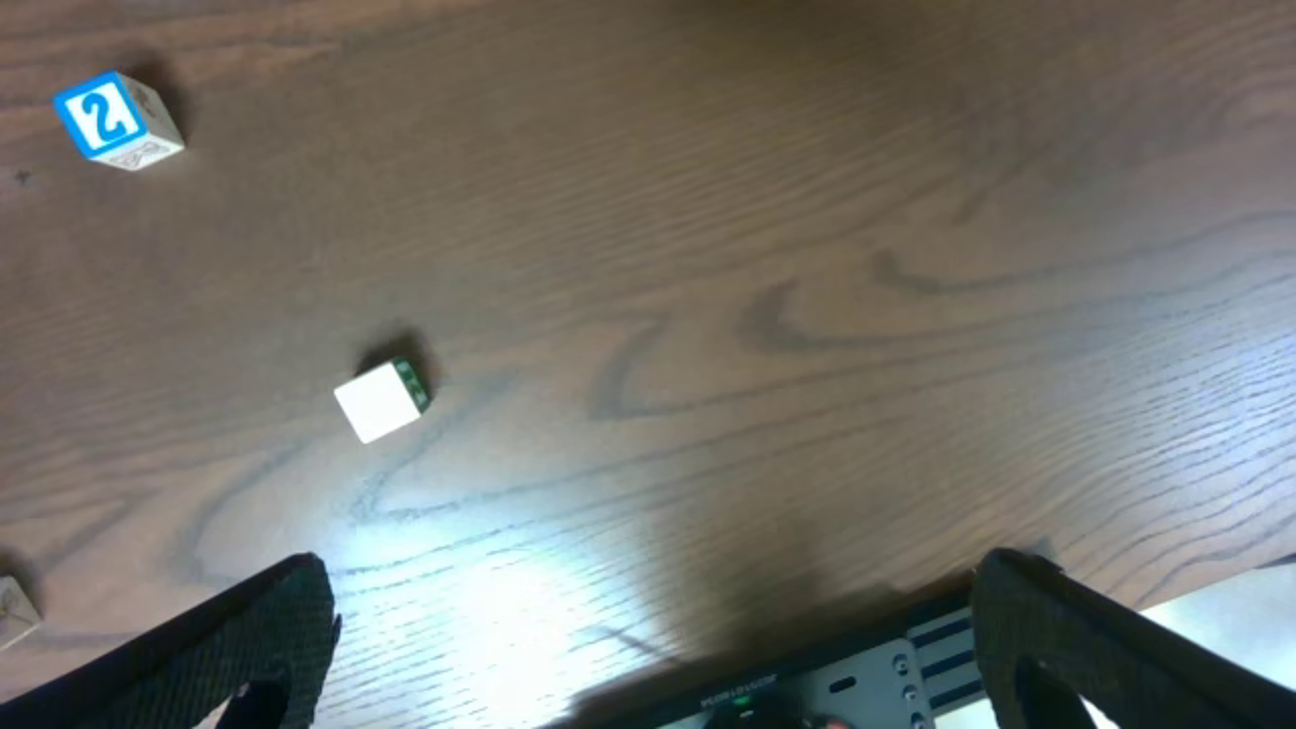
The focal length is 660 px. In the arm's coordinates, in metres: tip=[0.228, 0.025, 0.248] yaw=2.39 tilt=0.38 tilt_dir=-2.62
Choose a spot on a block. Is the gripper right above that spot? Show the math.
Block: pixel (110, 108)
Where the gripper would land: (587, 392)
Error right in the picture ~ -0.210 m
Error up in the picture ~ 0.130 m
Picture right, in the arm's axes = (cos(yaw), sin(yaw)) = (cos(2.39), sin(2.39)) = (-0.731, 0.683)
Picture up, in the arm's axes = (-sin(yaw), cos(yaw)) = (-0.683, -0.731)
Move = error right * picture right + error up * picture up = -0.210 * (-0.731, 0.683) + 0.130 * (-0.683, -0.731) = (0.065, -0.238) m
New position = tip + move = (0.228, 0.025) + (0.065, -0.238) = (0.293, -0.213) m
Length of the move = sqrt(0.065**2 + (-0.238)**2) = 0.247 m
Lined up (within 0.02 m)? 0.247 >= 0.02, so no
